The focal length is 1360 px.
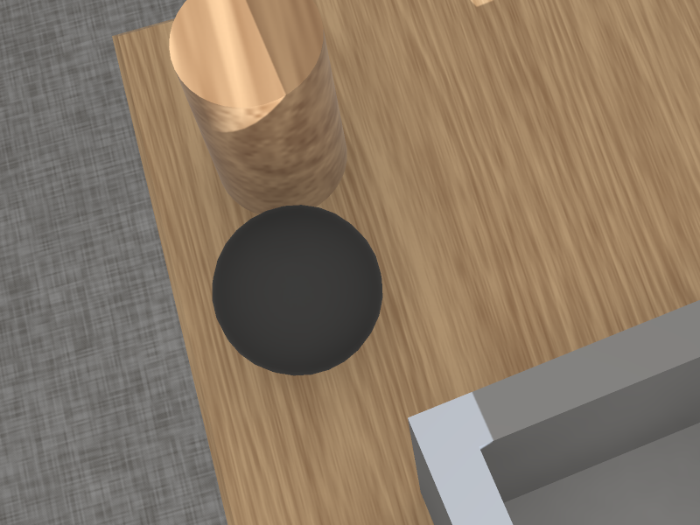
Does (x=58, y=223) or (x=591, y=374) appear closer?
(x=591, y=374)

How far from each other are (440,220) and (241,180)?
0.056 meters

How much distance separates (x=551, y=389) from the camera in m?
0.273

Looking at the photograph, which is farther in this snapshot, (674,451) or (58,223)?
(58,223)

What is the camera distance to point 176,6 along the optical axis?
133.9 cm

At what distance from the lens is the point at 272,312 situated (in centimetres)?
32.3

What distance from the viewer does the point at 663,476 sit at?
1.105 ft

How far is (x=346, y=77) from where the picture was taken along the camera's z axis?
0.388 m

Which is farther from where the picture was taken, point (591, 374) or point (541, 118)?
point (541, 118)

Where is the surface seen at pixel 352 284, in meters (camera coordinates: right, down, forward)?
(0.001, 0.005, 0.326)

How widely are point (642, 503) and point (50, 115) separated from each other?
1.055 metres

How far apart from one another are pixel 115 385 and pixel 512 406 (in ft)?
3.168

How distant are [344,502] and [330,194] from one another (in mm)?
85

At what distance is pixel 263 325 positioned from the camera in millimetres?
324

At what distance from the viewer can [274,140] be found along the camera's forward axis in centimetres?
33.0

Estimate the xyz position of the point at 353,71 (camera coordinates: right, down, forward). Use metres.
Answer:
(0.001, -0.054, 0.388)

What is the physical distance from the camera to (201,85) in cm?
31.6
